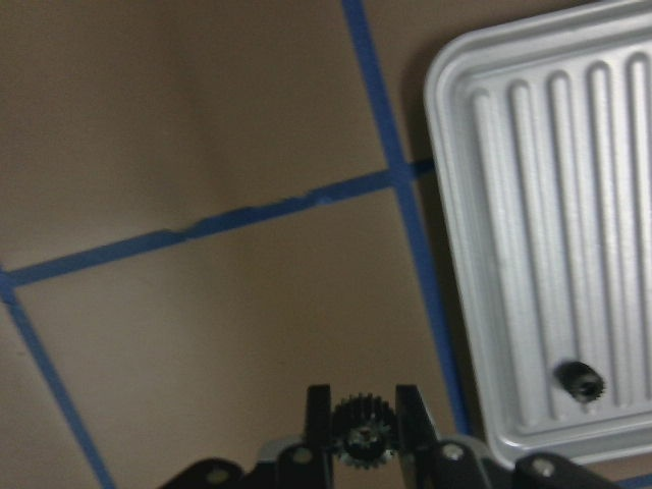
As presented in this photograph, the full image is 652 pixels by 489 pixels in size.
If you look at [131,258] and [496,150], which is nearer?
[496,150]

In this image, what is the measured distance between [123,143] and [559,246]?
0.245 metres

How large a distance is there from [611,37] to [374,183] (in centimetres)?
13.7

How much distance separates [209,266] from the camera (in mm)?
273

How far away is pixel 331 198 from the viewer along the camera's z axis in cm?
26.1

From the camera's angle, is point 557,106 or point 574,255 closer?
point 557,106

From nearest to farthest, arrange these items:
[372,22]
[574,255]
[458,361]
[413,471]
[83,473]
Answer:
1. [413,471]
2. [372,22]
3. [574,255]
4. [458,361]
5. [83,473]

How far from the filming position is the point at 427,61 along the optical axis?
0.240m

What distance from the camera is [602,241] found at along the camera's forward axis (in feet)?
0.866

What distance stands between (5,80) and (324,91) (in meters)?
0.166

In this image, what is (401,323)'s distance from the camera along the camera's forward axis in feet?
0.925

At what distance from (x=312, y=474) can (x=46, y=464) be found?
0.970 feet

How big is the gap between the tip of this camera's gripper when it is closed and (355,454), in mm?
19

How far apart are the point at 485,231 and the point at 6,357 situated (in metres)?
0.298

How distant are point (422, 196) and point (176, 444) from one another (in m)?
0.223

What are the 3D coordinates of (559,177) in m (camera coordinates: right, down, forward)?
(0.124, -0.036, 0.254)

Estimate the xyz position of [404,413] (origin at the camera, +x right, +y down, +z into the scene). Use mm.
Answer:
(22, 49, 138)

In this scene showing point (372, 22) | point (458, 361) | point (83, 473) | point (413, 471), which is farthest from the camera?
point (83, 473)

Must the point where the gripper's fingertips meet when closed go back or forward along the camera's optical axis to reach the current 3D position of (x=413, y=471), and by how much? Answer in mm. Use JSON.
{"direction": "back", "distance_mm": 35}

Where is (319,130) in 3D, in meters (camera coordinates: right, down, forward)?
(-0.005, -0.060, 0.250)

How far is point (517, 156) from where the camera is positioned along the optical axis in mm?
251

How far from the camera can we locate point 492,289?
0.273 meters

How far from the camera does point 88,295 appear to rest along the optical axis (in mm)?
279

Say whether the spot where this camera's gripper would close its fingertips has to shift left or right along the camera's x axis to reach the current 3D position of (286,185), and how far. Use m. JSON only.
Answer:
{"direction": "left", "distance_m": 0.034}

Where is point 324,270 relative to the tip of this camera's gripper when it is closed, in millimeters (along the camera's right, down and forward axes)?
(-14, -43, 113)

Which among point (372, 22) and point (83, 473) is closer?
point (372, 22)

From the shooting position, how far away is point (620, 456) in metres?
0.293
